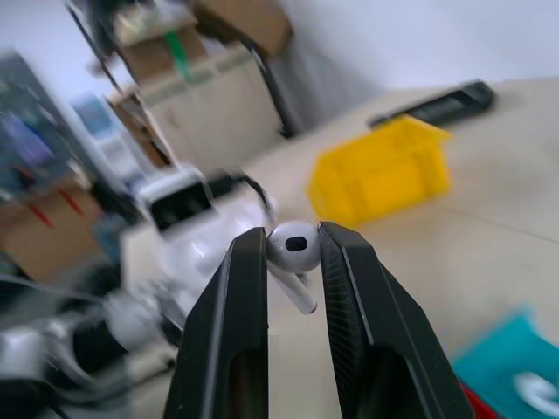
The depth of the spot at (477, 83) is 64.8 cm.
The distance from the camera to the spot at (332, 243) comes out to 8.5 cm.
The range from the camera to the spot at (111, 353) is 31.3 cm.
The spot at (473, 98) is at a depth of 62.3 cm.
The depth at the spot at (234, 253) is 7.8 cm.
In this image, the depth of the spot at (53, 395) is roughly 30.5 cm.
